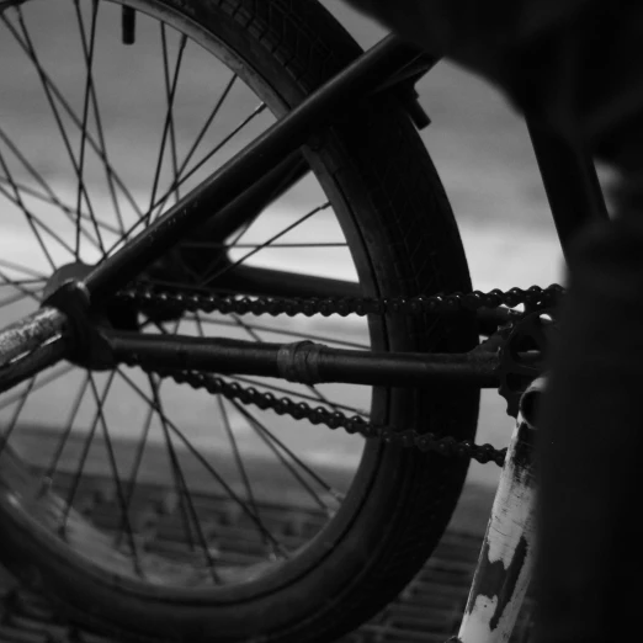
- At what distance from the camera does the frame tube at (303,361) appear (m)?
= 1.222
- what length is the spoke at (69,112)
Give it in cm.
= 19.9
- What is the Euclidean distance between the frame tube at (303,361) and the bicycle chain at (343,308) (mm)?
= 46
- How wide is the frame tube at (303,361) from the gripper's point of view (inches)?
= 1.0
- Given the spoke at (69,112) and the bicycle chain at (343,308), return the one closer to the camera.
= bicycle chain
